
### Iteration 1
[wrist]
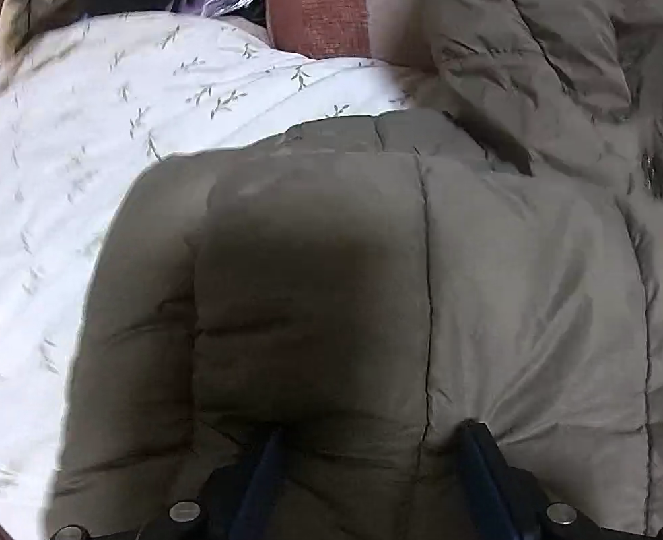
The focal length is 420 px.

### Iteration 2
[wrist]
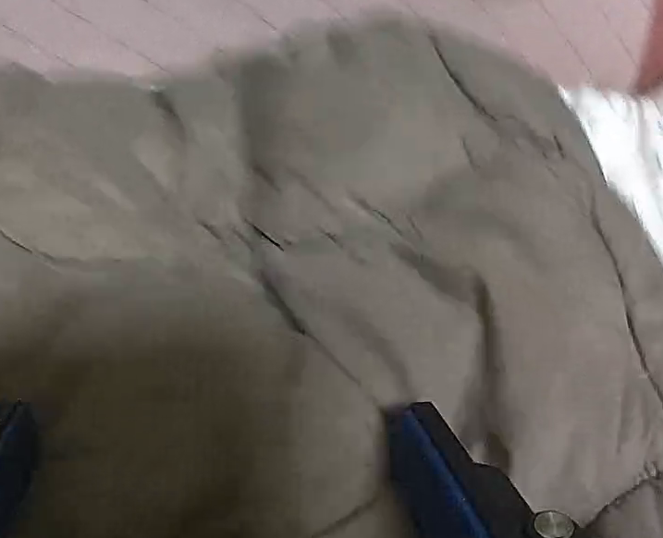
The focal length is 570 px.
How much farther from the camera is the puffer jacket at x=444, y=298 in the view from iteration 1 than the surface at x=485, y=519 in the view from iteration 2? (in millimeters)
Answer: 23 millimeters
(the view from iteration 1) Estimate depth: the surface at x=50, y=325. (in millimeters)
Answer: 188 millimeters
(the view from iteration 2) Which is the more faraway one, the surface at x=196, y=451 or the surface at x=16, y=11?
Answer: the surface at x=16, y=11
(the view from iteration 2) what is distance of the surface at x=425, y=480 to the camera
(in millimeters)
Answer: 99 millimeters
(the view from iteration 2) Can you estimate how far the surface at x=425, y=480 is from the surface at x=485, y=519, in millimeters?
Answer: 20 millimeters
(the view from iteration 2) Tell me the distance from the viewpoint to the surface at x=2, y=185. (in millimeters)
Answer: 144 millimeters
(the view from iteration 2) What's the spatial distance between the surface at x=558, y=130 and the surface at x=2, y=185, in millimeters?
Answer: 179 millimeters
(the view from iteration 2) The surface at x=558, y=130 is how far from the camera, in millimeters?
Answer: 180 millimeters
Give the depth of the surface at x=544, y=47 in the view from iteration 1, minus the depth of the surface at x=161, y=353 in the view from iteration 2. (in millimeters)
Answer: 46 millimeters
